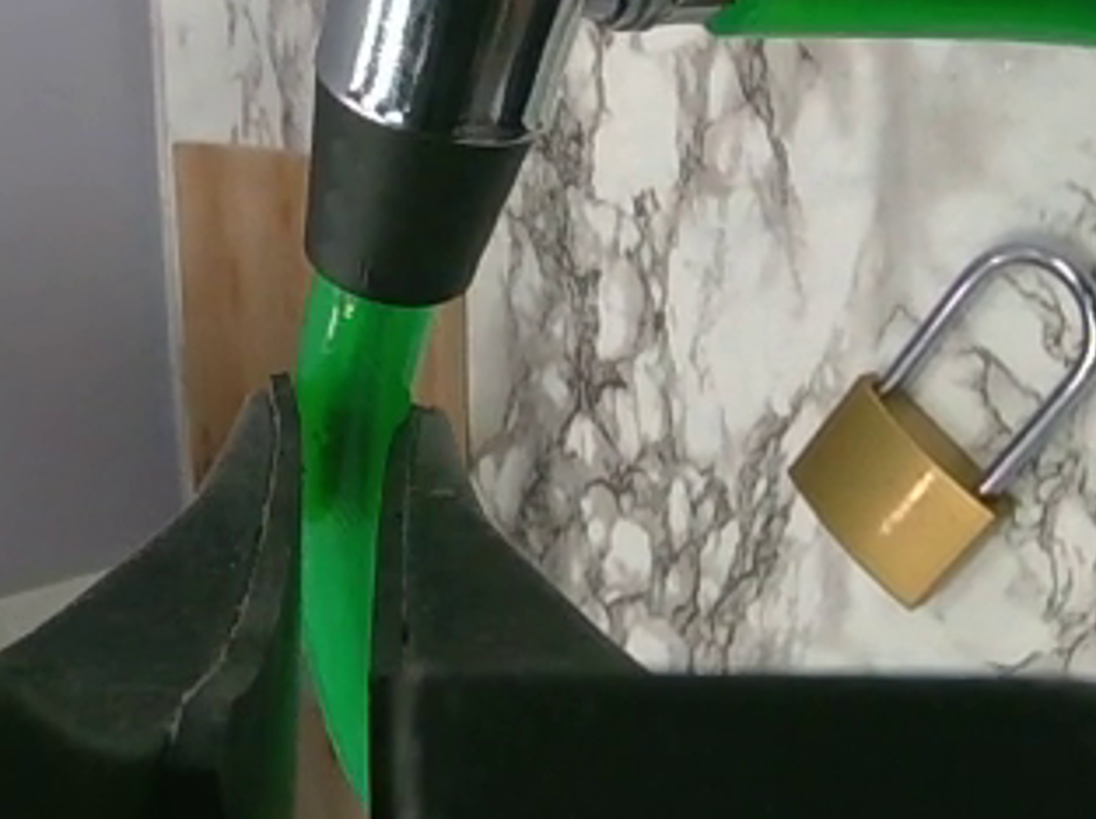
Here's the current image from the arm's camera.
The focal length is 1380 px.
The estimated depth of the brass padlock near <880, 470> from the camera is 408 mm.
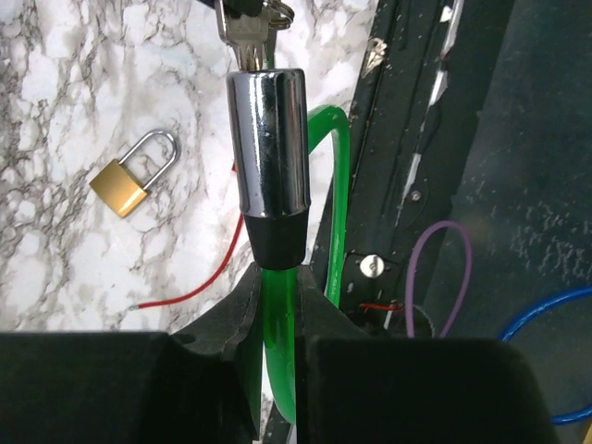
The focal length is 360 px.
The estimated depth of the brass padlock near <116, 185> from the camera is 425 mm.
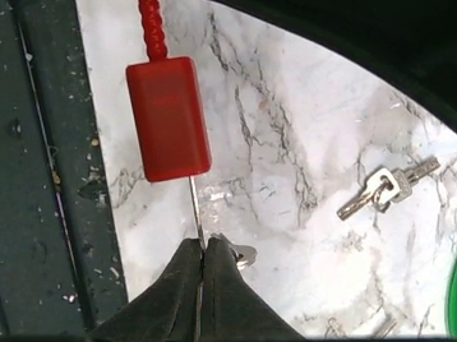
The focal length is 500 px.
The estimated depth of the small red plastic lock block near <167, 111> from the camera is 133 mm.
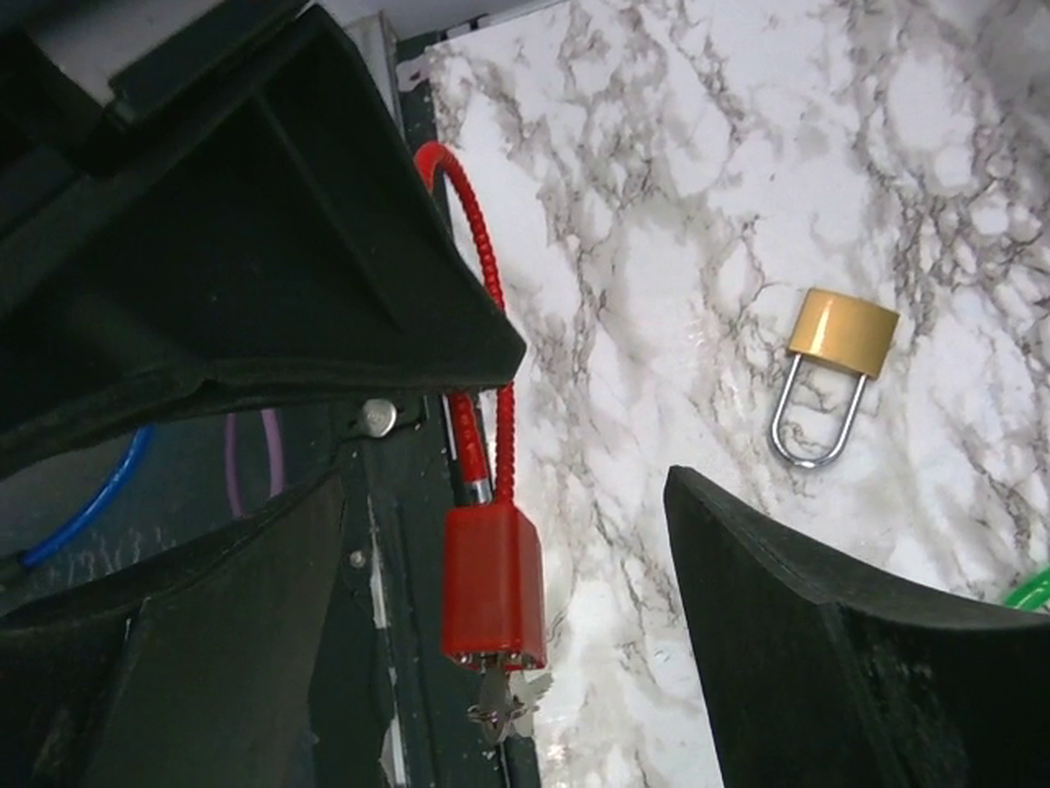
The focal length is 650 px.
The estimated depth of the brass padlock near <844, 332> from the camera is 404 mm.
